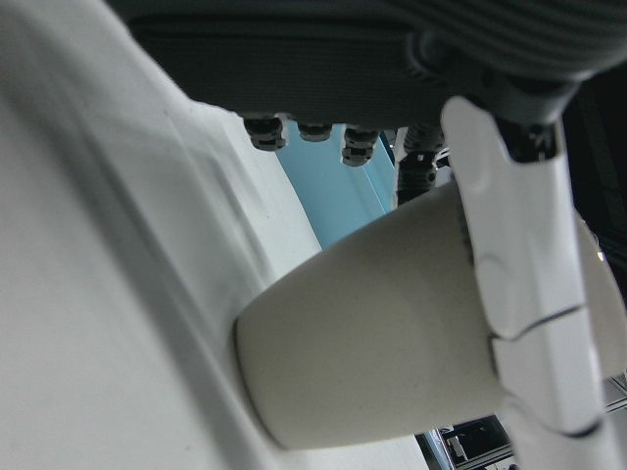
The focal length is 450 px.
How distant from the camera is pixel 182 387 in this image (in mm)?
109

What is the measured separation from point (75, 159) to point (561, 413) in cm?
11.9

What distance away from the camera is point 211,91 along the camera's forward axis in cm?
8.9

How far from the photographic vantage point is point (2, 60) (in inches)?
3.83

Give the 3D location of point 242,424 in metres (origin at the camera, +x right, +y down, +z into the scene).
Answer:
(-0.021, 0.056, 0.132)

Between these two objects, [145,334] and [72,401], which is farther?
[145,334]

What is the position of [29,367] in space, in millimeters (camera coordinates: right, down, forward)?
(-44, 21, 70)

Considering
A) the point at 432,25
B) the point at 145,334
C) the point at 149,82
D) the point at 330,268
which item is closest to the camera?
the point at 432,25

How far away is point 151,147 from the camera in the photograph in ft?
0.516

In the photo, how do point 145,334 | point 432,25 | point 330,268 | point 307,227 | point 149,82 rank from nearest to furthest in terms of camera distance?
point 432,25
point 145,334
point 330,268
point 149,82
point 307,227

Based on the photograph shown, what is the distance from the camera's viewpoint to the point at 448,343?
0.110 metres

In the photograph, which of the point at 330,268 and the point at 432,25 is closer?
the point at 432,25

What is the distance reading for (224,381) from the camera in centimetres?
13.3

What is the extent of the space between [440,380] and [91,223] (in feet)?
0.300

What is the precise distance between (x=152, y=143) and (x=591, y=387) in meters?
0.146

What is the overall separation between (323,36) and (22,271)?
0.064m

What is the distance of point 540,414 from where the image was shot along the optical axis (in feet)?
0.298

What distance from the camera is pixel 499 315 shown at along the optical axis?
8.9cm

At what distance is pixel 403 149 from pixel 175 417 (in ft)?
0.428

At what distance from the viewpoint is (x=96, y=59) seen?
0.145 metres

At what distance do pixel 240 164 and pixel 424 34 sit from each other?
22.9 cm

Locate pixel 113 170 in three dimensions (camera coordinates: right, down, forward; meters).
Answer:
(-0.055, -0.017, 0.123)

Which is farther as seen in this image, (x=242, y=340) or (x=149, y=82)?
(x=149, y=82)
